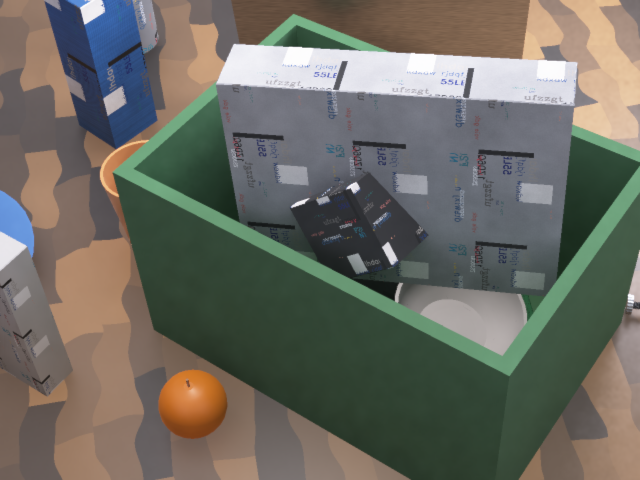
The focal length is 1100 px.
Would you say the surface at (223, 334) or the box at (419, 144) is farther from the camera?

The surface at (223, 334)

What's the depth to the surface at (513, 431) (cm)?

About 86.2 centimeters

Distance of the surface at (52, 67) from camera < 90 centimeters?

No

Work out which of the surface at (143, 235) and the surface at (468, 45) is closer to the camera.

The surface at (143, 235)

The surface at (113, 33) and the surface at (384, 129): which one is nearer to the camera?

The surface at (384, 129)

